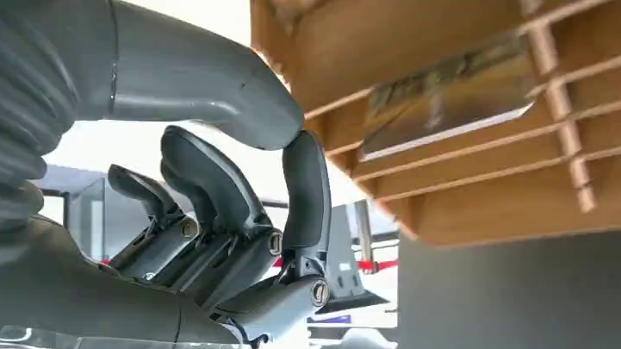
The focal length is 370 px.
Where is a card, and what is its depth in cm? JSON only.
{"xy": [449, 97], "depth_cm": 12.2}
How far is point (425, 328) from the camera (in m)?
0.312
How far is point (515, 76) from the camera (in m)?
0.109
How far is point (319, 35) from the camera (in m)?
0.172
